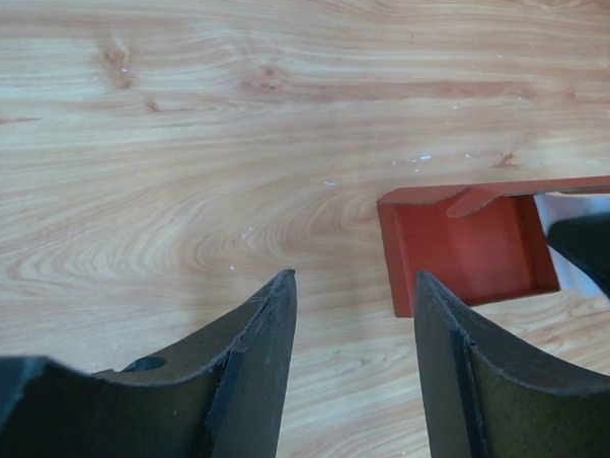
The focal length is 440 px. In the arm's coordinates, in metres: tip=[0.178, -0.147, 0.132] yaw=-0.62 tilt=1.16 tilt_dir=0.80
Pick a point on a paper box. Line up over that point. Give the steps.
Paper box: pixel (463, 255)
Going straight down, the gripper lands at: (282, 304)
Gap right in the picture ≈ 0.131 m
Gap up in the picture ≈ 0.039 m
Picture right, in the arm's axes = (cos(yaw), sin(yaw)) = (cos(-0.62), sin(-0.62)) = (0.814, -0.581)
Picture up, in the arm's axes = (-sin(yaw), cos(yaw)) = (0.581, 0.814)
Move = gap right × picture right + gap up × picture up = 0.131 × (0.814, -0.581) + 0.039 × (0.581, 0.814) = (0.129, -0.044) m
New position = tip + move = (0.178, -0.147) + (0.129, -0.044) = (0.307, -0.191) m
Distance to move = √(0.129² + (-0.044)²) = 0.136 m
Lined up to begin with (within 0.02 m)? 0.136 ≥ 0.02, so no
